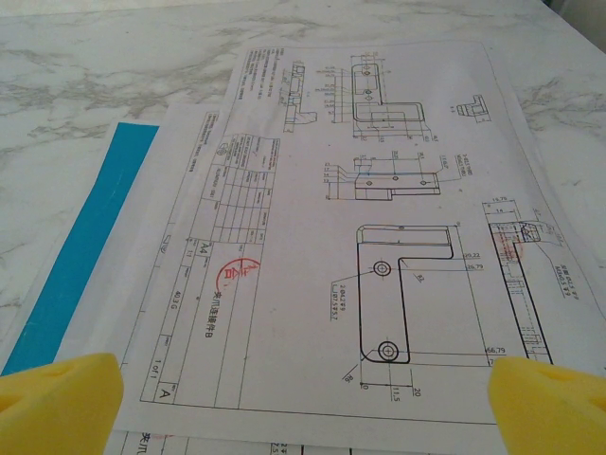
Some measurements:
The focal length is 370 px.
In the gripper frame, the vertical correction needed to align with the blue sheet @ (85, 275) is 24 mm down.
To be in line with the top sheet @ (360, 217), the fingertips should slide 29 mm right.
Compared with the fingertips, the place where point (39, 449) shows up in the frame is lower.
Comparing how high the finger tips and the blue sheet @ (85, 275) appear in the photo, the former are lower.
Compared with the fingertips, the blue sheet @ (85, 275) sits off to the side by 108 mm left.
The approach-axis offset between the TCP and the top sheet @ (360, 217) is 115 mm.
